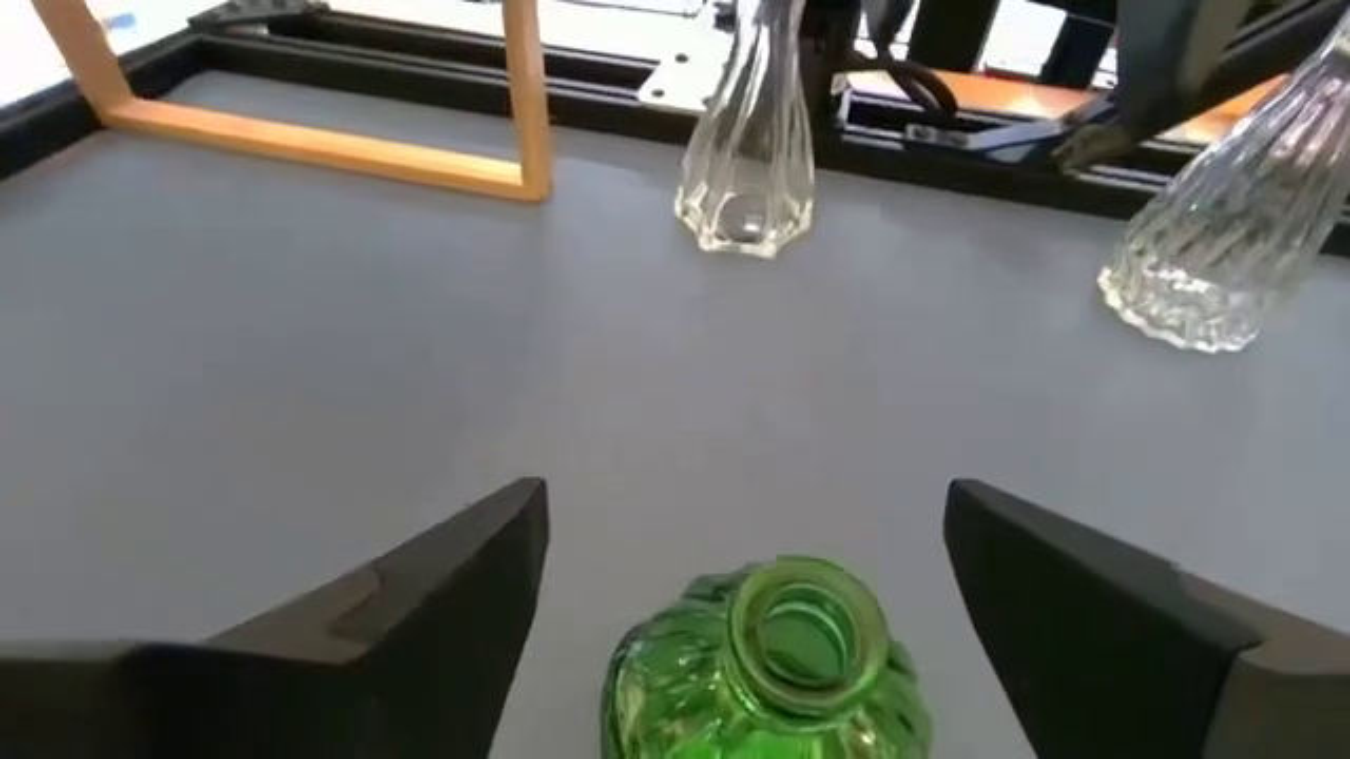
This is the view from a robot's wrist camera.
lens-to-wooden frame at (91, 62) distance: 35.0 cm
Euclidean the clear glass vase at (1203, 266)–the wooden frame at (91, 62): 53.6 cm
